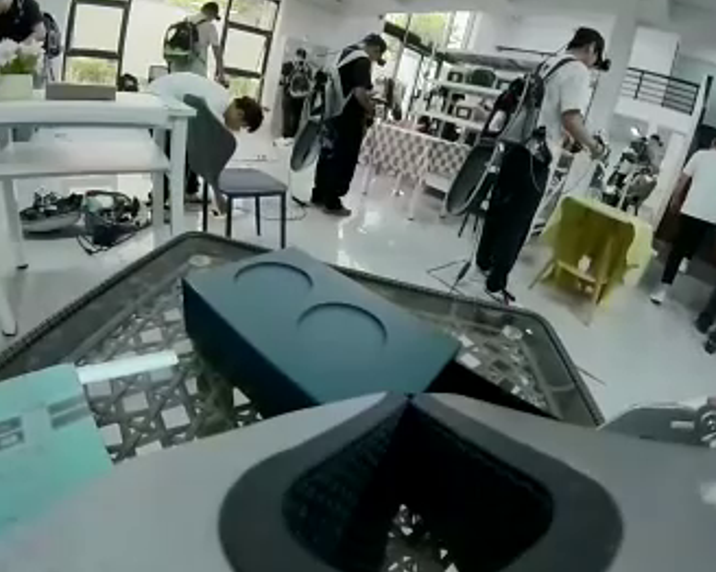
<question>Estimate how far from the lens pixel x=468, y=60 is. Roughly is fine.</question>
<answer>Approx. 331 cm.</answer>
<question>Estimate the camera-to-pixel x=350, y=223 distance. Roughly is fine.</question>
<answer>Approx. 252 cm.</answer>
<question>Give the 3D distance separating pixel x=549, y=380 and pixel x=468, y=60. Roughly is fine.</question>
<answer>Approx. 426 cm.</answer>
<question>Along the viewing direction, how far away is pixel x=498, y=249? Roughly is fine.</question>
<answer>Approx. 176 cm.</answer>
